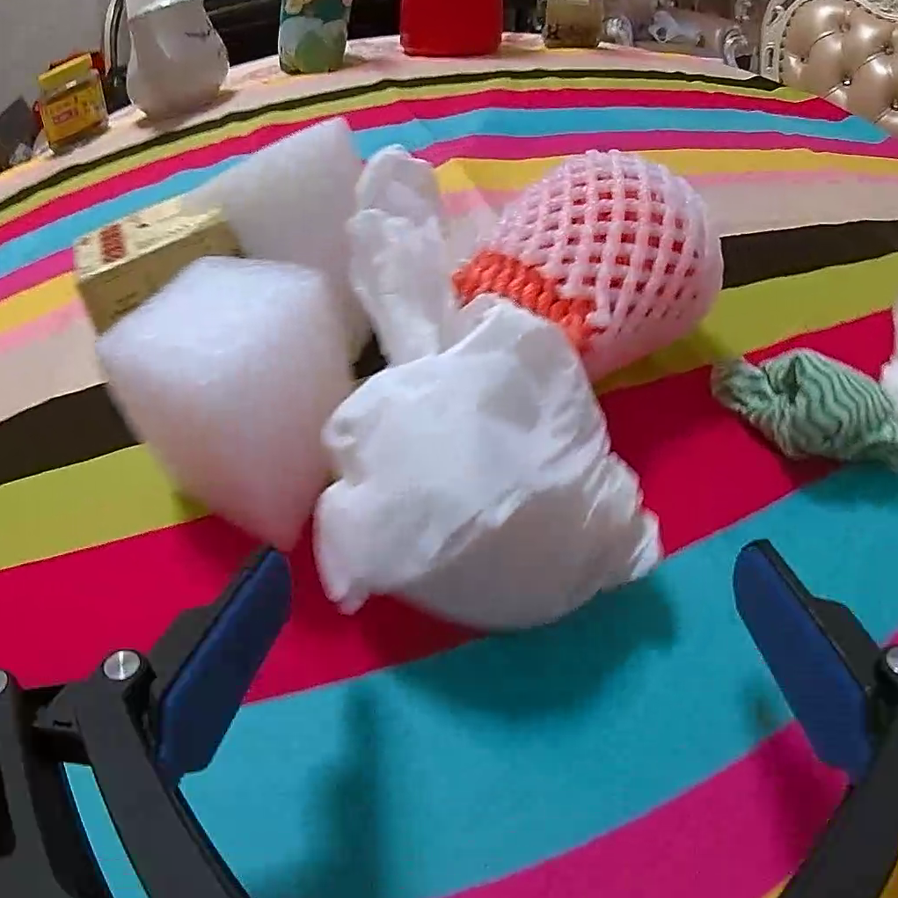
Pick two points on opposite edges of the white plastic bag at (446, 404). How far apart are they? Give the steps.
Real span ≈ 5.8 cm
Endpoints: (333, 458), (569, 346)
Span in the image = √((569 − 333)² + (458 − 346)²) = 261 px
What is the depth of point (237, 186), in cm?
17.3
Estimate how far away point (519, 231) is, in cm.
17.6
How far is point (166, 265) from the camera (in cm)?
18.4
